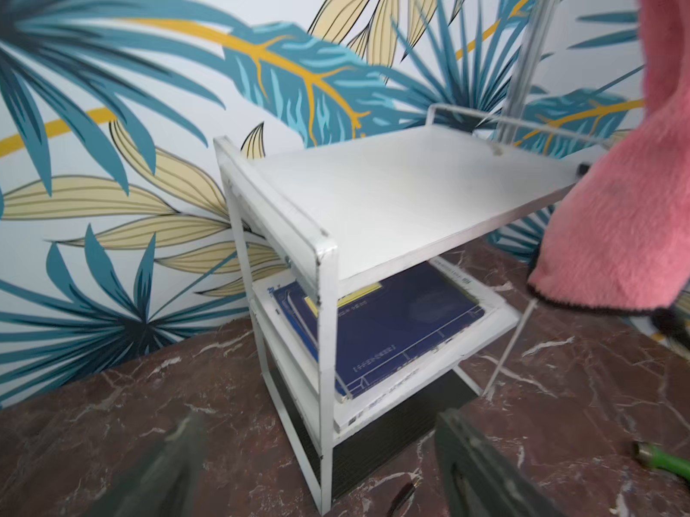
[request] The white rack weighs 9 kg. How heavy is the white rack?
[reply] The white rack weighs 9 kg.
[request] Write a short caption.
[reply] A small white rack stands on a brown marbled surface in front of colorful leafy wallpaper.
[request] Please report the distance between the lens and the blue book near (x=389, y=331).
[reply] 12.4 inches
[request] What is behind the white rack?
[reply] A wall with a leaf pattern
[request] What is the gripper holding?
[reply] The gripper doesn't appear to be holding anything.
